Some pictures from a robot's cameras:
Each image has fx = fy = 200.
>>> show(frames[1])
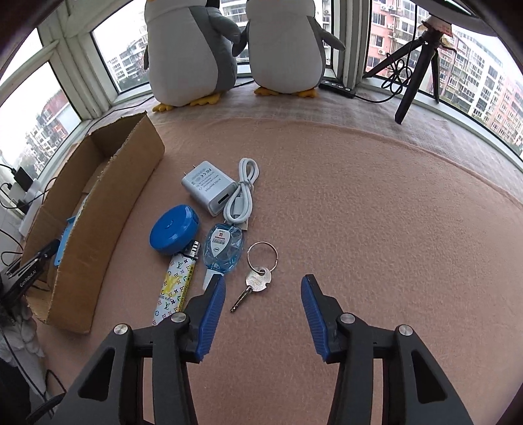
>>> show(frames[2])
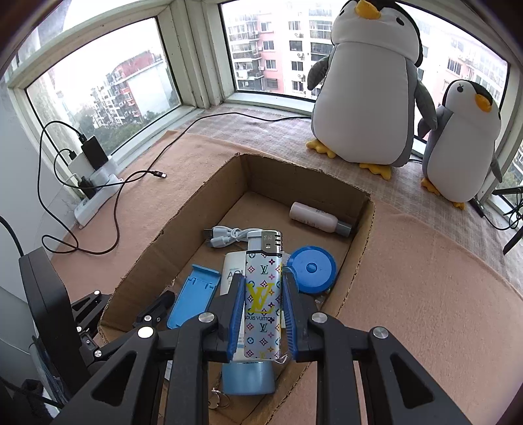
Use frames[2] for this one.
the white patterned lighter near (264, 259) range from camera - 114 mm
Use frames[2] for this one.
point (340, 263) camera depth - 201 mm
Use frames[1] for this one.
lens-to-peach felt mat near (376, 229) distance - 160 mm
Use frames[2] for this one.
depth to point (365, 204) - 182 mm
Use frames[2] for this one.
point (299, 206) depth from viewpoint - 224 mm
